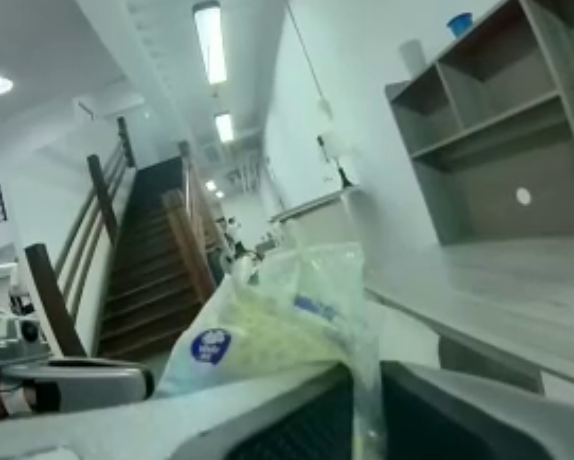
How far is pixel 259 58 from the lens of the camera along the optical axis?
3.286 m

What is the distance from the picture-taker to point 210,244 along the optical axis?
14.270 feet

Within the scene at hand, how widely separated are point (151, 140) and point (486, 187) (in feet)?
18.487

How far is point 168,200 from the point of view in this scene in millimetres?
2789

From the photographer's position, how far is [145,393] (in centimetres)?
22.0

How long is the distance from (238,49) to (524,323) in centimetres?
356.3

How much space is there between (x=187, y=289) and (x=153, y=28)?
2.381 m

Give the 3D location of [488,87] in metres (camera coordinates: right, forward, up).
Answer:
(0.536, 0.705, 0.392)

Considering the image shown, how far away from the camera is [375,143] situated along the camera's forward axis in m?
1.509

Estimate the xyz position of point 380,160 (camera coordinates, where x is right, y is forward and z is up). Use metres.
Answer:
(0.461, 1.536, 0.353)

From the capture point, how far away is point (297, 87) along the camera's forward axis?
247.4 cm

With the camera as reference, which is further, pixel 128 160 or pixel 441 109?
pixel 128 160

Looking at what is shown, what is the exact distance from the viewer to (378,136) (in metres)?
1.468

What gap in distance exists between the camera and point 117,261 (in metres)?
4.208

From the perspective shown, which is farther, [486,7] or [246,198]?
[246,198]

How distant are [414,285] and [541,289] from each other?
37.2cm

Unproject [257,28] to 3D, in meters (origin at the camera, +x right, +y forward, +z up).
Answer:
(-0.378, 2.887, 1.968)

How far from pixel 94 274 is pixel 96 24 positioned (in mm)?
2744

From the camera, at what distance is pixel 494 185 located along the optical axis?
824mm

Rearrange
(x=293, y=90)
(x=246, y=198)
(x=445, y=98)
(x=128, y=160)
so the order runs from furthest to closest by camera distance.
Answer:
(x=128, y=160)
(x=246, y=198)
(x=293, y=90)
(x=445, y=98)

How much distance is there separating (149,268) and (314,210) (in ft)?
9.669

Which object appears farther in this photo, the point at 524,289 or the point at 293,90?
the point at 293,90

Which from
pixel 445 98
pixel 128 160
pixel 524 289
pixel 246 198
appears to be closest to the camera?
pixel 524 289
